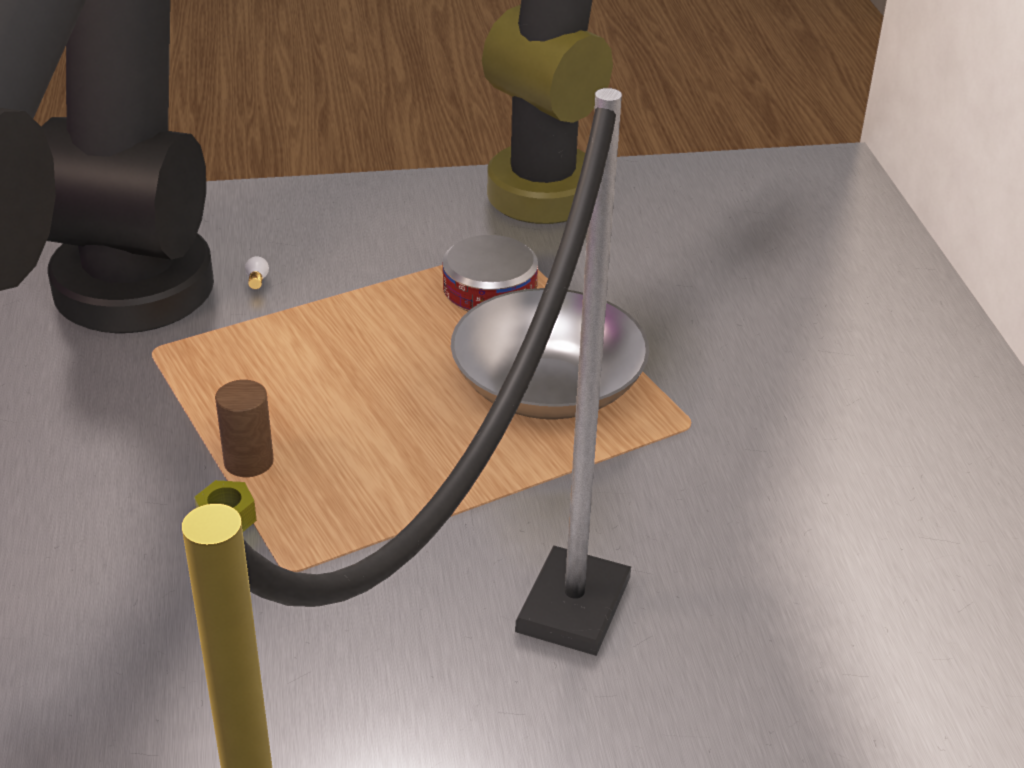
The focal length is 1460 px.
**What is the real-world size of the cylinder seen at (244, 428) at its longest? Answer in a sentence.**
Physically, the cylinder seen at (244, 428) is about 0.07m in length.

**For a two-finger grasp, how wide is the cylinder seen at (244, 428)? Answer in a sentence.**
The cylinder seen at (244, 428) is approximately 0.04m in width.

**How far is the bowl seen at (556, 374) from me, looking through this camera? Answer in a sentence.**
The z-distance from the camera to the bowl seen at (556, 374) is 1.22m.

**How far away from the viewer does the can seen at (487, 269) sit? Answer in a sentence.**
The picture puts the can seen at (487, 269) at a depth of 1.29m.

